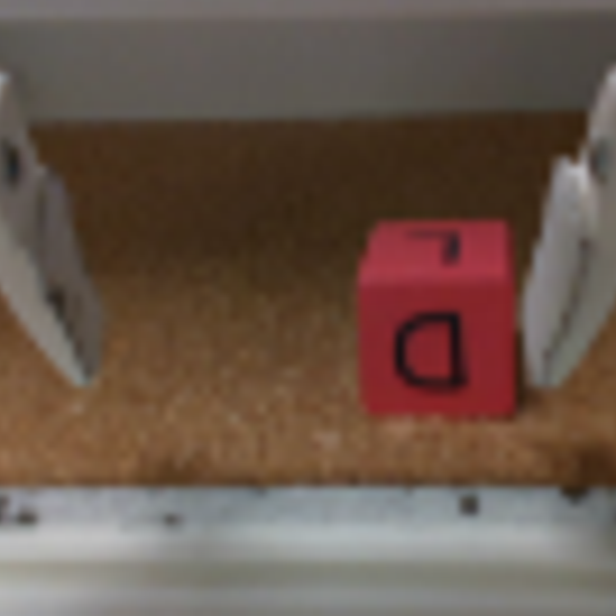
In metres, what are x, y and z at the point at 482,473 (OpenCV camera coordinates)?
(0.037, 0.035, 0.204)

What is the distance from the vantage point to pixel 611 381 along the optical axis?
229mm

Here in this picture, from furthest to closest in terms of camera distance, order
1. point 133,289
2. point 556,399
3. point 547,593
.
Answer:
point 133,289, point 556,399, point 547,593

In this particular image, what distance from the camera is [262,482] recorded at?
20.8 centimetres

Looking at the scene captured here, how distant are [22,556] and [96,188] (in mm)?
214

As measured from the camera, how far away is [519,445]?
0.210 metres

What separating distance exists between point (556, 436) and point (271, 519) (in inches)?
2.57

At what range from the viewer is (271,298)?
0.288 meters

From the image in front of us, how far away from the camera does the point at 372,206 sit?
358 millimetres

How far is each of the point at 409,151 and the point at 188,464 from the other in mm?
239

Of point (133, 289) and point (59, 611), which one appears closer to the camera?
point (59, 611)

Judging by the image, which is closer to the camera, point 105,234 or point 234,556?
point 234,556

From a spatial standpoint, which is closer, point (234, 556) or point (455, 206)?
point (234, 556)

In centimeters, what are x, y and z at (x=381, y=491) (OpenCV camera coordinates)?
(1.6, 3.9, 20.3)

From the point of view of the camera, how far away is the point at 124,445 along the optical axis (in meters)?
0.223

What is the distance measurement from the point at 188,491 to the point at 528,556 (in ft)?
0.239

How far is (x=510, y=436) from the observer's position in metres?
0.213

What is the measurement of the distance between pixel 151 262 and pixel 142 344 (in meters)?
0.060

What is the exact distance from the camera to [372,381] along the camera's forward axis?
22.2 centimetres

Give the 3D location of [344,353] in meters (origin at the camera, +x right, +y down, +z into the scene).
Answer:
(0.010, 0.012, 0.253)

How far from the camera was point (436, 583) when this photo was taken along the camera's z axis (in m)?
0.190

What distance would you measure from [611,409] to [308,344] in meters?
0.081

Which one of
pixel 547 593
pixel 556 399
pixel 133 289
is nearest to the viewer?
pixel 547 593
